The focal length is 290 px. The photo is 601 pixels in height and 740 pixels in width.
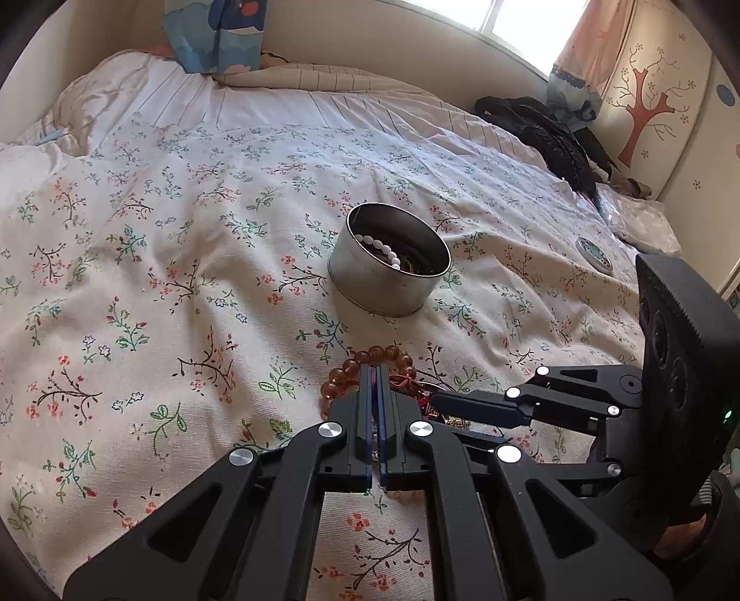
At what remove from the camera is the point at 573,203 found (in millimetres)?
666

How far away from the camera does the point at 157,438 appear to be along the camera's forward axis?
4.23 inches

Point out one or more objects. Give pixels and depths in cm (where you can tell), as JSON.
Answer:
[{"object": "blue cartoon-print cushion", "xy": [213, 33]}, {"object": "floral quilt", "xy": [184, 241], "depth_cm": 22.4}, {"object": "sunlit window", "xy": [522, 23]}, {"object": "padded cream headboard", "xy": [370, 41]}, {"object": "peach curtain", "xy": [588, 50]}, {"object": "striped sheet", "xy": [287, 93], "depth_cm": 60.9}]

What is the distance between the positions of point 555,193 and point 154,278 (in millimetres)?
916

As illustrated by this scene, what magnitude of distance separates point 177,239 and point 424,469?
0.893 ft

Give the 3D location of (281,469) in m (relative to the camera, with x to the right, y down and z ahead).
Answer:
(-0.022, 0.043, 0.061)

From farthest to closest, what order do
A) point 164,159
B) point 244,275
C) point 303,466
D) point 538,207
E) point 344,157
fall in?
point 538,207, point 344,157, point 164,159, point 244,275, point 303,466

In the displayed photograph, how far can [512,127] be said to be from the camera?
787mm

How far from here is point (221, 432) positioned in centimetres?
13.1

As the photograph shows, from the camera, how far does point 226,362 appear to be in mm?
152

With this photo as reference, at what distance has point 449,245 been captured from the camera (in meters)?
0.309

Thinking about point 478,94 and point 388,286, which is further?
point 478,94

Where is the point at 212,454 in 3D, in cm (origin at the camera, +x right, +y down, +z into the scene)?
(-8.5, 8.3, 12.2)

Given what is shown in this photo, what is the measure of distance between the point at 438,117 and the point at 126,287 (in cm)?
86.4

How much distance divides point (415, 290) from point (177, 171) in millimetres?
329

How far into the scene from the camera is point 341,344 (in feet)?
0.647

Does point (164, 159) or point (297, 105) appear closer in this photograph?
point (164, 159)

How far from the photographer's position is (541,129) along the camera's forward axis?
0.771 m
